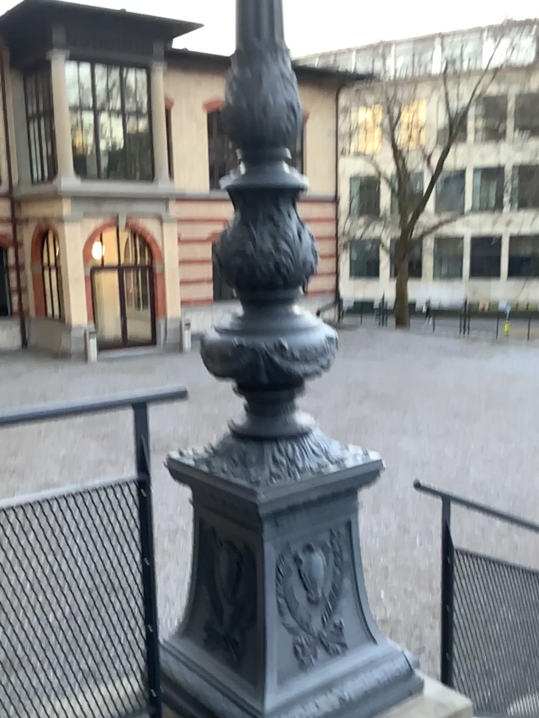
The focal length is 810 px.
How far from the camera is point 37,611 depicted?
2.00m

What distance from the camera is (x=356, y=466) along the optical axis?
2.27 m

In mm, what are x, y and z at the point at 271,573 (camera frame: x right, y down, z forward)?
(6, 592, 2215)

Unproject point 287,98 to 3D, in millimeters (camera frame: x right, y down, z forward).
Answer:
(47, -682, 2156)

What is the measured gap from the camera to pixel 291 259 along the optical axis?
215 centimetres

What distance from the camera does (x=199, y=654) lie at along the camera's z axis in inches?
92.8

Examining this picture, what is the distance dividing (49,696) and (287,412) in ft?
3.17

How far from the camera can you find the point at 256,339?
7.08 feet

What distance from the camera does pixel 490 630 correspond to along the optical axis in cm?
306

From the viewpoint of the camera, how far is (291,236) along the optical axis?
7.09 ft

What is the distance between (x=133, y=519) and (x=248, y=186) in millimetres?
928

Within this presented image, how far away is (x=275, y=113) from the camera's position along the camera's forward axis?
2137mm

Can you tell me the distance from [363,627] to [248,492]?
0.66 m

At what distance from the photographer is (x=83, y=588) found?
6.80 feet

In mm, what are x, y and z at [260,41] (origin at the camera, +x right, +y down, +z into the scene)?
(-23, -813, 2114)
